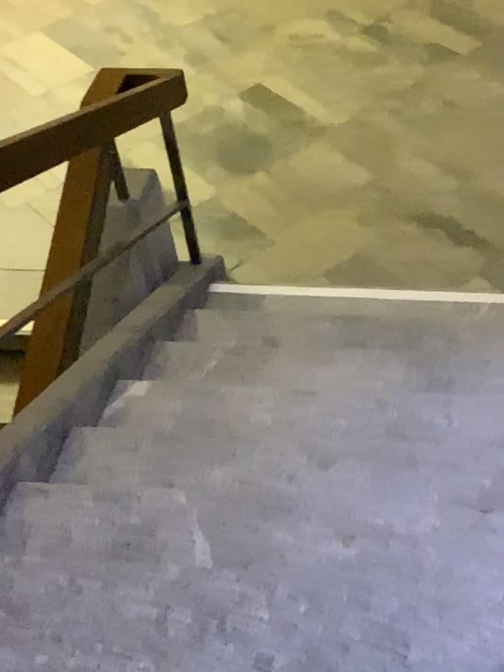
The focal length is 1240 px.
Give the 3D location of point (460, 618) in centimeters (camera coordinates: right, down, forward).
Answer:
(43, 57, 261)

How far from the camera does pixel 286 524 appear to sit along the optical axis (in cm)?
304

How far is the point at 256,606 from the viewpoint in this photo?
8.86ft

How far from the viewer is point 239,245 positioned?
16.0 ft

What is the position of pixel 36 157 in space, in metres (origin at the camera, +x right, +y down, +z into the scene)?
(-0.55, -0.46, 3.19)

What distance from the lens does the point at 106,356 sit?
13.1ft

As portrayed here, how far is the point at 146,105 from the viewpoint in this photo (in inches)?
149

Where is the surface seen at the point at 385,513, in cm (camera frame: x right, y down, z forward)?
(33, 43, 307)

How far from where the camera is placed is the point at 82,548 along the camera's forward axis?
9.74ft

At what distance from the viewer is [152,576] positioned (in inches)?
112

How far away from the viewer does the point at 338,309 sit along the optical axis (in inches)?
177

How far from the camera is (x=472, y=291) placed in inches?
183
